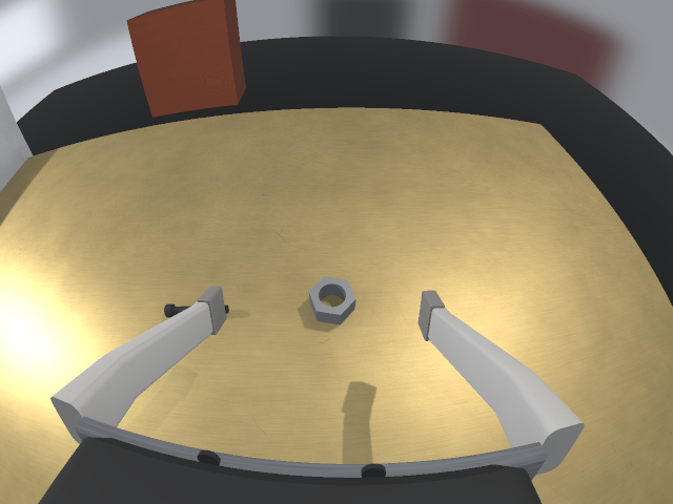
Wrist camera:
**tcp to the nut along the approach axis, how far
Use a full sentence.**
In the gripper's forward direction, the gap from the tips to the nut measures 5.6 cm.

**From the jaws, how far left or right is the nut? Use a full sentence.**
The left/right displacement of the nut relative to the tool tip is 0.6 cm right.

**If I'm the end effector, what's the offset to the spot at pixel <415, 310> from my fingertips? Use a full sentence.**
For the jaws to reach the spot at pixel <415, 310>, they need to travel 5.9 cm right, 2.9 cm down and 5.1 cm forward.

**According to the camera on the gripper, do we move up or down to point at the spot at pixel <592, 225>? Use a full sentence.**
Judging by the wrist camera, the tool tip reaches alignment with the spot at pixel <592, 225> by moving up.

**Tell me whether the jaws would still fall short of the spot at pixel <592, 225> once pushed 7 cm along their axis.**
Yes.

